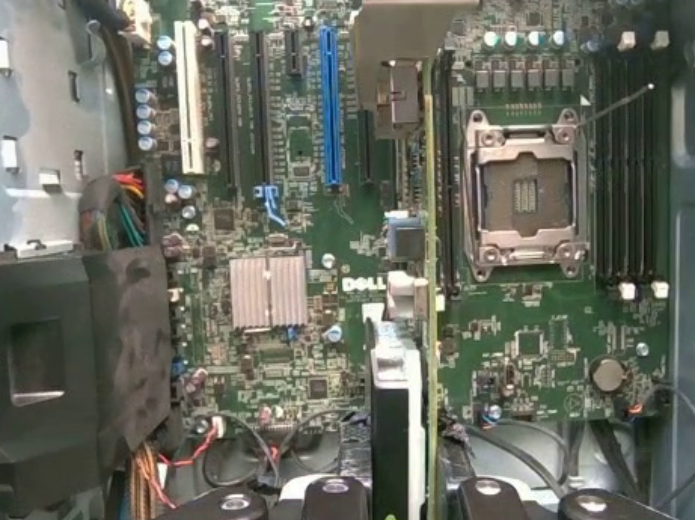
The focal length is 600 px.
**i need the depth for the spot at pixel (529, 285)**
Approximately 36.3 cm.

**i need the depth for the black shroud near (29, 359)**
Approximately 23.3 cm.

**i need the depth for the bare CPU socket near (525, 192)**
Approximately 35.5 cm.

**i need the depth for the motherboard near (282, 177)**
Approximately 35.8 cm.

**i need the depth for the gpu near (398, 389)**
Approximately 12.4 cm.

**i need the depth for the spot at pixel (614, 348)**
Approximately 36.6 cm.

